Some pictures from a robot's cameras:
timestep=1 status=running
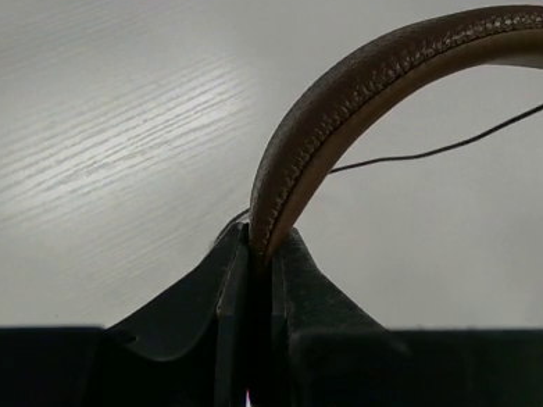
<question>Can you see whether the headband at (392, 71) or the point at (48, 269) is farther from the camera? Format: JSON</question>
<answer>{"answer": "point at (48, 269)"}</answer>
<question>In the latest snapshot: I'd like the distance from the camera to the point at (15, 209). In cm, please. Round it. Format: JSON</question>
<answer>{"answer_cm": 32}</answer>
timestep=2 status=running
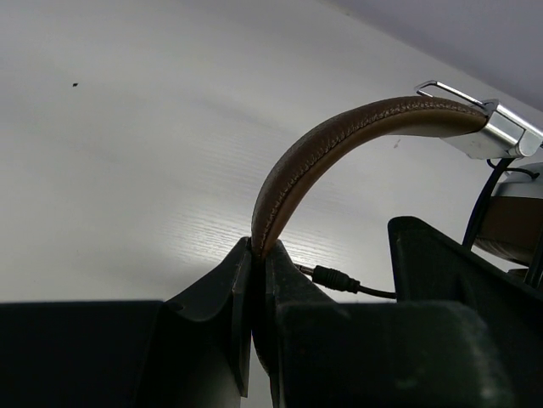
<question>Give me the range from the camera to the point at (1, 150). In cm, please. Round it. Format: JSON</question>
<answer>{"answer_cm": 26}</answer>
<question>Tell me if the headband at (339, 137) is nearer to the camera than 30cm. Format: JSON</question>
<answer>{"answer": true}</answer>
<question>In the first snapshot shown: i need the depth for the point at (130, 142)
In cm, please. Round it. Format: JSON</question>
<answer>{"answer_cm": 36}</answer>
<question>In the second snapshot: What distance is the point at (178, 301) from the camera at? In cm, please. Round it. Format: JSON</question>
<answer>{"answer_cm": 8}</answer>
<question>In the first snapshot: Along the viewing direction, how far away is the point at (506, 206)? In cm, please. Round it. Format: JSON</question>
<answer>{"answer_cm": 49}</answer>
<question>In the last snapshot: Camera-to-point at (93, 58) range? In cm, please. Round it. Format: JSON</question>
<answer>{"answer_cm": 32}</answer>
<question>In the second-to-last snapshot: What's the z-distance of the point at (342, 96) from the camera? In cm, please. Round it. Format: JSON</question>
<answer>{"answer_cm": 12}</answer>
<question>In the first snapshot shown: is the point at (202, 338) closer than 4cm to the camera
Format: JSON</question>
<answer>{"answer": false}</answer>
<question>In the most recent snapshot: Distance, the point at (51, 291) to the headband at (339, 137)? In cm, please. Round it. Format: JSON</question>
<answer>{"answer_cm": 25}</answer>
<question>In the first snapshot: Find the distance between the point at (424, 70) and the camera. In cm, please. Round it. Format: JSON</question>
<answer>{"answer_cm": 12}</answer>
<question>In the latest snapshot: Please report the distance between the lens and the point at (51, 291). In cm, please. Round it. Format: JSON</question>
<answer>{"answer_cm": 25}</answer>
